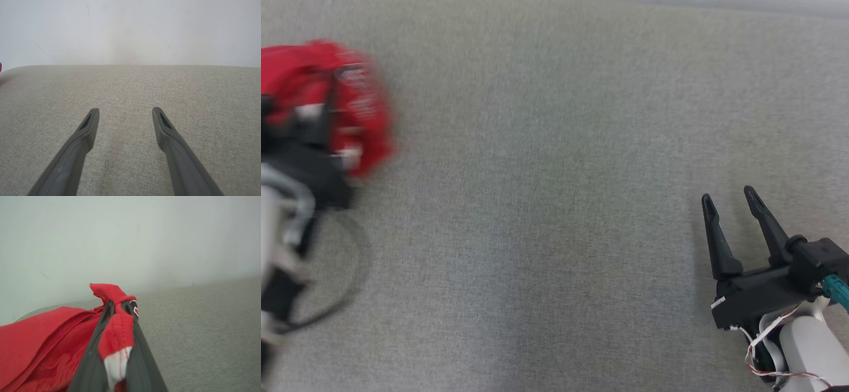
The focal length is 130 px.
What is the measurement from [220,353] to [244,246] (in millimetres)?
465

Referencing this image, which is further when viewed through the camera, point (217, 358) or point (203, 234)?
point (203, 234)

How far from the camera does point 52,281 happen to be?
37.4cm

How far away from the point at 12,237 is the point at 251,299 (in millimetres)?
601

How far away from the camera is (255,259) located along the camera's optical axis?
0.53 m

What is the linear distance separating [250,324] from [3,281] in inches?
23.31

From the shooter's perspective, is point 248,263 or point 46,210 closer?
point 46,210

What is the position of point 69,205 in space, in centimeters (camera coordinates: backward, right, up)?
(-30.5, -14.6, 21.3)

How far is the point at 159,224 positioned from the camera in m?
0.38

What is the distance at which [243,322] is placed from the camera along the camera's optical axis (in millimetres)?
253

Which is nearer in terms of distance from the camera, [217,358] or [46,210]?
[217,358]

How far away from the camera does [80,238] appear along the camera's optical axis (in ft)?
1.13

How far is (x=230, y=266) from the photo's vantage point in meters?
0.51

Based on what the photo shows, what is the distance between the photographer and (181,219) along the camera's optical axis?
0.39m

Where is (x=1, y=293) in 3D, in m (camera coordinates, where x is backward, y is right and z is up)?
(-0.344, -0.387, 0.004)

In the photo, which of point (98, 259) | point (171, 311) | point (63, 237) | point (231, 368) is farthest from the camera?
point (98, 259)

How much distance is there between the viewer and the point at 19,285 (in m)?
0.35

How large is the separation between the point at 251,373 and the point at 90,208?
42.8cm

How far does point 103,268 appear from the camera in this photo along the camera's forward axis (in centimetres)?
39.8

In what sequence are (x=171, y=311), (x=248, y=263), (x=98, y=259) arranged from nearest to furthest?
(x=171, y=311) < (x=98, y=259) < (x=248, y=263)

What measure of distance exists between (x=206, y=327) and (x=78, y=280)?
346 mm

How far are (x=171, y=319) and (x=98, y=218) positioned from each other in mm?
298

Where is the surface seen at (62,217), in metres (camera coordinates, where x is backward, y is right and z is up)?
(-0.311, -0.169, 0.188)
